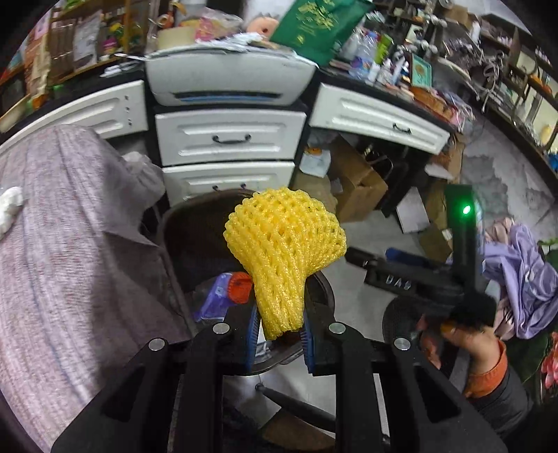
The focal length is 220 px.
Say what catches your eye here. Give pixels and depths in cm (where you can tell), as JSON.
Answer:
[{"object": "dark oval plastic trash bin", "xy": [195, 223], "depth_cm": 39.1}, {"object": "orange cuff", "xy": [488, 378]}, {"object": "yellow foam mesh fruit sleeve", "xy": [284, 251]}]

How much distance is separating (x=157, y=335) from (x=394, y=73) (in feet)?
3.963

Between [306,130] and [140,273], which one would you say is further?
[306,130]

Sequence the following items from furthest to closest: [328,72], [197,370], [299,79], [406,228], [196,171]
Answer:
[406,228]
[196,171]
[328,72]
[299,79]
[197,370]

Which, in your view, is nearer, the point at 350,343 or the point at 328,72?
the point at 350,343

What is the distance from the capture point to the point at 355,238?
112.6cm

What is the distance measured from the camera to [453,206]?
0.127m

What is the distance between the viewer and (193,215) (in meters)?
0.375

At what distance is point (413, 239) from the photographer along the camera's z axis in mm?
1245

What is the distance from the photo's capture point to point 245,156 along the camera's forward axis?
24.93 inches

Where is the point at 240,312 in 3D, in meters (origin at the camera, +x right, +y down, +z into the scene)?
(-0.018, 0.035, 0.091)

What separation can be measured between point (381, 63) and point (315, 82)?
1.386 feet

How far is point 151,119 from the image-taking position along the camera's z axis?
438 millimetres

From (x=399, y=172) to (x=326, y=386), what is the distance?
1.109 m

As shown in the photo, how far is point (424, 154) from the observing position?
0.933m

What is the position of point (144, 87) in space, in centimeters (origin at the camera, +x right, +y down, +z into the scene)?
(-33.4, -36.0, 35.3)

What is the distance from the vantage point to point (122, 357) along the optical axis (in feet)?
0.301

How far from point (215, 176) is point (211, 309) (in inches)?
15.94
